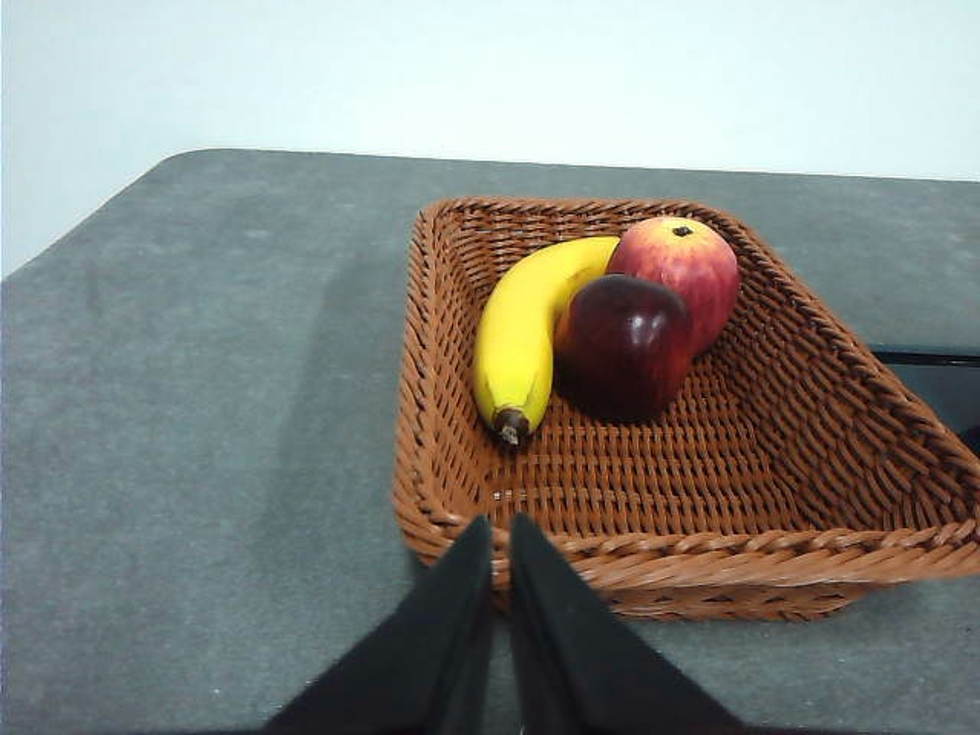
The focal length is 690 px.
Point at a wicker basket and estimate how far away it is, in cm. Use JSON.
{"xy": [798, 486], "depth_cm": 29.2}
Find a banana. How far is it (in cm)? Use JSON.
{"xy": [512, 356], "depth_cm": 30.2}
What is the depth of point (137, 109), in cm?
66.8
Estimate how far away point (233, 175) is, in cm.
63.0
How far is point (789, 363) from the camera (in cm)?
32.2
